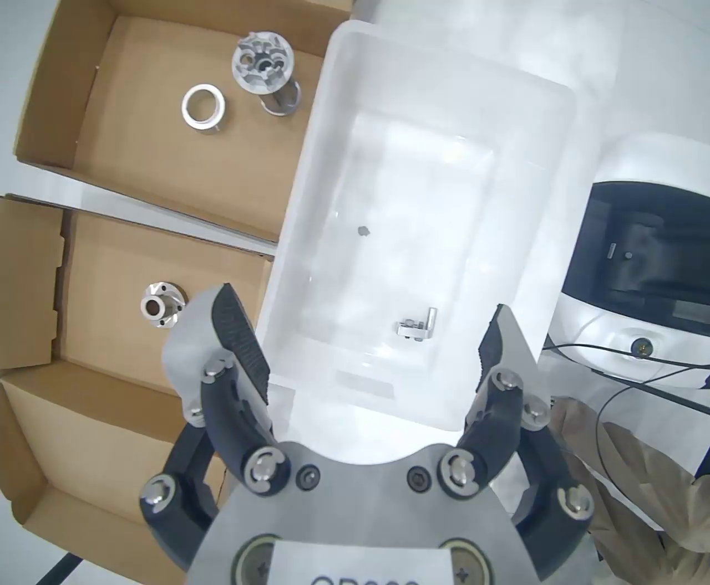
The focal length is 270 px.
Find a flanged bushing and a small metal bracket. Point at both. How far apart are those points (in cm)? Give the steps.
Flanged bushing: at (160, 305), depth ≈ 31.3 cm
Small metal bracket: at (417, 326), depth ≈ 31.5 cm
Offset in the image plane ≈ 31.2 cm
Depth offset = 31.5 − 31.3 = 0.2 cm
Total distance = √(offset in the image plane² + depth offset²) = √(31.2² + 0.2²) = 31.2 cm
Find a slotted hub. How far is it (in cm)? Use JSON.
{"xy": [265, 62], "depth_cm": 23.7}
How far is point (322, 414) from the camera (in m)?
0.340
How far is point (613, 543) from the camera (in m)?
0.524
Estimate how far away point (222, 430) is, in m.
0.072
